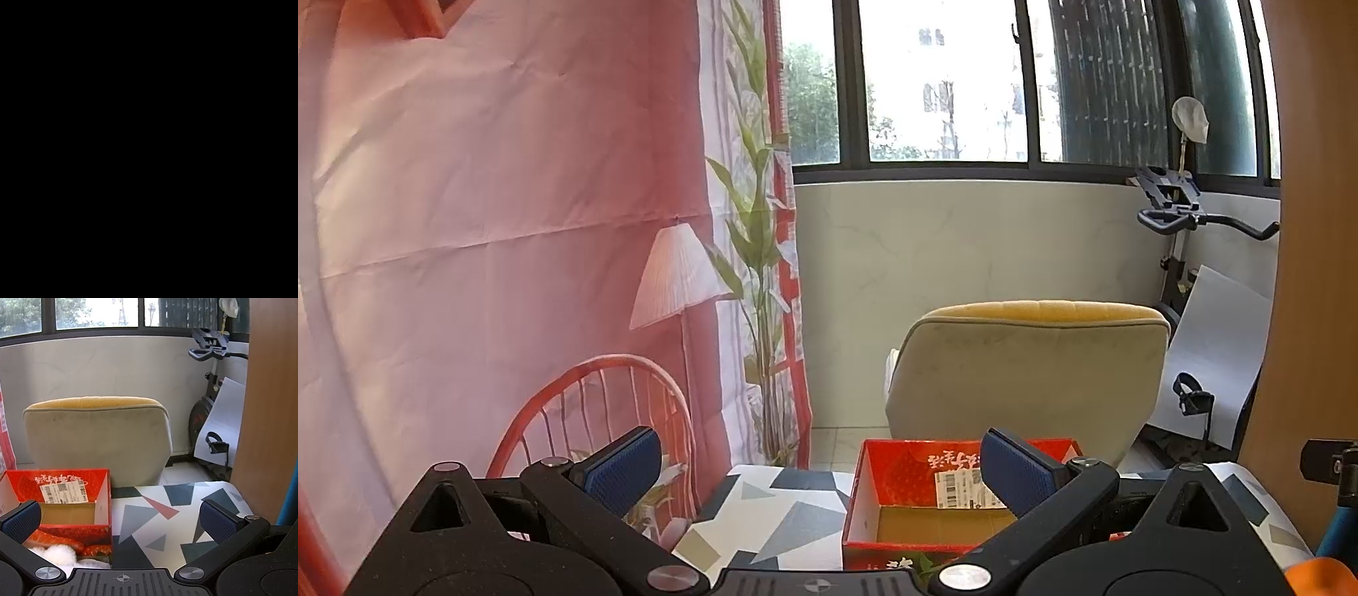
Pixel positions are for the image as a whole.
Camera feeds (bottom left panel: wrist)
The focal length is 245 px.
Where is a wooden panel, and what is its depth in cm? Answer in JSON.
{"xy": [276, 362], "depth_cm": 53.2}
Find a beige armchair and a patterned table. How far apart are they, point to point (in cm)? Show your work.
Beige armchair: at (97, 438), depth: about 67.1 cm
Patterned table: at (151, 516), depth: about 66.6 cm
Offset across the image: about 26.6 cm
Depth offset = 67.1 - 66.6 = 0.5 cm
Distance = sqrt(offset across the image^2 + depth offset^2) = sqrt(26.6^2 + 0.5^2) = 26.6 cm
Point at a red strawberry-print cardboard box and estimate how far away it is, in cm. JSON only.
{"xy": [105, 494], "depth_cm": 58.7}
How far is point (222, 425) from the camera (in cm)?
136.0
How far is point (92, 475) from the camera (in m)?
0.667
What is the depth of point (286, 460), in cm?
52.6
